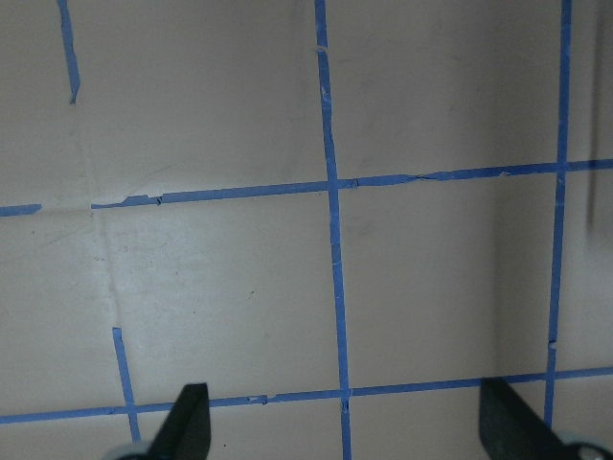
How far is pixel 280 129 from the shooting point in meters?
0.449

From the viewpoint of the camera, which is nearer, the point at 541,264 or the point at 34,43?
the point at 34,43

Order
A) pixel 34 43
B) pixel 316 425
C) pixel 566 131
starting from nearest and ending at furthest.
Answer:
pixel 34 43 < pixel 566 131 < pixel 316 425

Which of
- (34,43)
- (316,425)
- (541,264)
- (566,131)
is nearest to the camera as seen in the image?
(34,43)

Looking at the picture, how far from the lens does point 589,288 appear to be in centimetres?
49.2

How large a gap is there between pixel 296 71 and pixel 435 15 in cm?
14.3

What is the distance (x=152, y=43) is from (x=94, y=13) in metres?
0.060

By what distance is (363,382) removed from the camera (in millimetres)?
511

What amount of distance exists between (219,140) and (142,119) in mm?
79

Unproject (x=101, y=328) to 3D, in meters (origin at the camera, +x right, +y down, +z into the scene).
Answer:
(-0.229, 0.108, 0.491)

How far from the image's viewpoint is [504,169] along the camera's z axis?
1.514 feet

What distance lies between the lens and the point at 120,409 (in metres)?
0.513

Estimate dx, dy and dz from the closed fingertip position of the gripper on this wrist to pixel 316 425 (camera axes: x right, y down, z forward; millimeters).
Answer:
(-2, 172, 362)

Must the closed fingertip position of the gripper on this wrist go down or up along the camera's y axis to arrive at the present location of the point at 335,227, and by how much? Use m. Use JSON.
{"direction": "up", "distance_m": 0.060}

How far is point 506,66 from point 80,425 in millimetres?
607

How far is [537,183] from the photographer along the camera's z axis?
465mm

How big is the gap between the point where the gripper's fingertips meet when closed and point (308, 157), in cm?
32.3

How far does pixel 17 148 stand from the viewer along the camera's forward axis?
44.7 centimetres

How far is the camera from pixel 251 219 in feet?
1.536

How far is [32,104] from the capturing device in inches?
17.27

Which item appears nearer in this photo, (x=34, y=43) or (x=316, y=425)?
(x=34, y=43)

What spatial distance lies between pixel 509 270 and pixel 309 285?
218 millimetres

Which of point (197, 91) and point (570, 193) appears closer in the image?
point (197, 91)

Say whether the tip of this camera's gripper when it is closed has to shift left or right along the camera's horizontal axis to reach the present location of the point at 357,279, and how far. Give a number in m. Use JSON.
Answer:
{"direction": "right", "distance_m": 0.042}

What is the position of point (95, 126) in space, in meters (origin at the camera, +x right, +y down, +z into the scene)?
(-0.213, -0.103, 0.445)

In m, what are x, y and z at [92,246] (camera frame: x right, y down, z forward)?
(-0.228, 0.018, 0.471)

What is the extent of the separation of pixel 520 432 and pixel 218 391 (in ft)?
1.459
